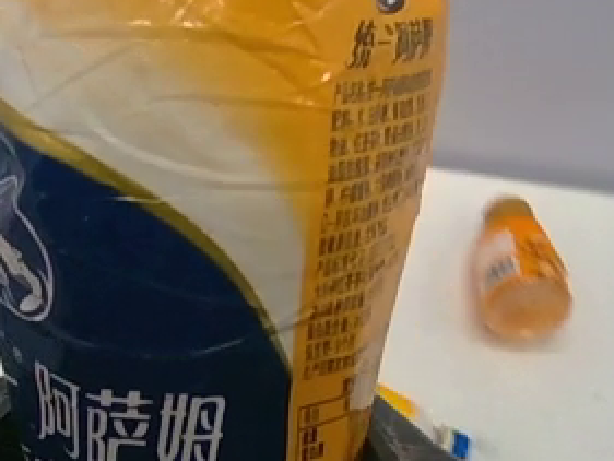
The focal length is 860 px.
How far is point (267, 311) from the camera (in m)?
0.10
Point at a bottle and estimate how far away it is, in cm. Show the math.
Position in the image: (521, 276)
Edge pixels: (475, 278), (560, 259)
Apparent size = √((560 − 475)² + (278 − 259)²) = 87 px
Physical size ≈ 6.1 cm
Distance from the camera = focal length × physical size ÷ apparent size = 860 × 6.1 ÷ 87 = 60.3 cm
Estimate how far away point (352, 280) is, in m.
0.10
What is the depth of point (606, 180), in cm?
74.3
